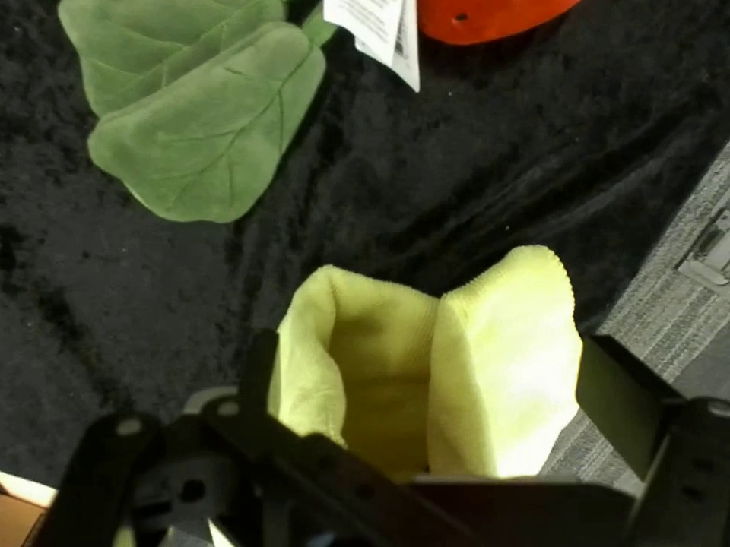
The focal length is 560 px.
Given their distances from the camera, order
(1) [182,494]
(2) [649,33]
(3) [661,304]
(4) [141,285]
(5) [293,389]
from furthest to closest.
(3) [661,304] → (4) [141,285] → (2) [649,33] → (5) [293,389] → (1) [182,494]

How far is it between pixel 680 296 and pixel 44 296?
1.299m

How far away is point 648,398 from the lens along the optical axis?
0.131 m

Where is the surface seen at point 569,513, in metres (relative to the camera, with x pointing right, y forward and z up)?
(0.032, 0.091, -0.038)

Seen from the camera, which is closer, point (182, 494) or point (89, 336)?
point (182, 494)

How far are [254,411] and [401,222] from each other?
133mm

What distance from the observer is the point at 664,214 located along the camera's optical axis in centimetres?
23.6

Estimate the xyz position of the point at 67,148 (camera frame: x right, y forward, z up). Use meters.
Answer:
(-0.117, 0.212, 0.049)

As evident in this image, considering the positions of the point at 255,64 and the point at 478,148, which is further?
the point at 478,148

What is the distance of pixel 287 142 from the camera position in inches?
7.99

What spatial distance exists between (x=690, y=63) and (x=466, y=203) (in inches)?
3.72

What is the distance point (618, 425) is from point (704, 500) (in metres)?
0.058

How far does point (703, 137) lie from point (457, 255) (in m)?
0.103

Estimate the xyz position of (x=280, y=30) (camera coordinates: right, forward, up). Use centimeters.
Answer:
(-2.8, 18.4, 8.0)

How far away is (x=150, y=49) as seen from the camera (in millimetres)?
192

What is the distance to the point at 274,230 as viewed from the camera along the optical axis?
23.1cm

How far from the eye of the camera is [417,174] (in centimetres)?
22.5

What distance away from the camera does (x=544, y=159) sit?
22.6cm

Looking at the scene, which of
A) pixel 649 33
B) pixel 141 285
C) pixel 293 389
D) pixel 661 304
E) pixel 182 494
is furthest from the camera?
pixel 661 304

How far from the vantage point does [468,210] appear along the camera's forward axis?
23.1 cm

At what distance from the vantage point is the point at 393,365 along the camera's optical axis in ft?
0.742

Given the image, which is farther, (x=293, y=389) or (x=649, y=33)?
(x=649, y=33)

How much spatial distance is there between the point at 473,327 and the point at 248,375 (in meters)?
0.106
